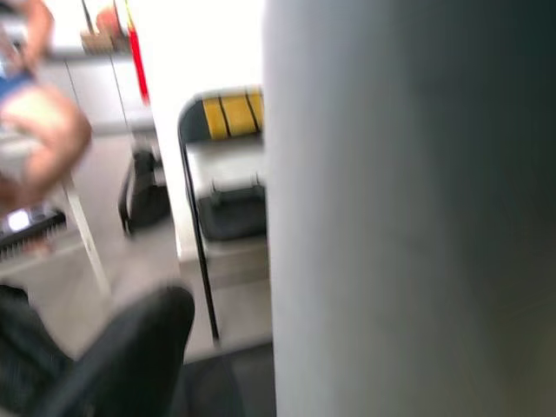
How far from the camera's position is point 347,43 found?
0.071 meters

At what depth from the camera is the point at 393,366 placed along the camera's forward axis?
0.231 feet

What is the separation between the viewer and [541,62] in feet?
0.198

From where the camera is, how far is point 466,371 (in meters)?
0.066

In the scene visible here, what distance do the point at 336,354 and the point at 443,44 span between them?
6.2cm

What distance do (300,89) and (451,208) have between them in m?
0.040

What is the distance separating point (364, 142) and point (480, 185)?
0.073 ft

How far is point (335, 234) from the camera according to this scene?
0.075 m

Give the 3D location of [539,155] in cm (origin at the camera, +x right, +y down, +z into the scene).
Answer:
(4.5, -0.8, 6.1)

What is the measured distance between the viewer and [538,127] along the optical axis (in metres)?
0.061

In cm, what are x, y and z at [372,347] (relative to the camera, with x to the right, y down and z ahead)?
(1.9, 3.0, 7.2)

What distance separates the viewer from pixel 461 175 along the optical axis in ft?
0.208

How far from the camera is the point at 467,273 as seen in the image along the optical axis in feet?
0.212

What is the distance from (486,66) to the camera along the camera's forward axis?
62 mm

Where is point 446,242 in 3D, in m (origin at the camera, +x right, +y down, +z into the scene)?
(0.030, 0.007, 0.065)

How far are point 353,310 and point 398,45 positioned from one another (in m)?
0.053
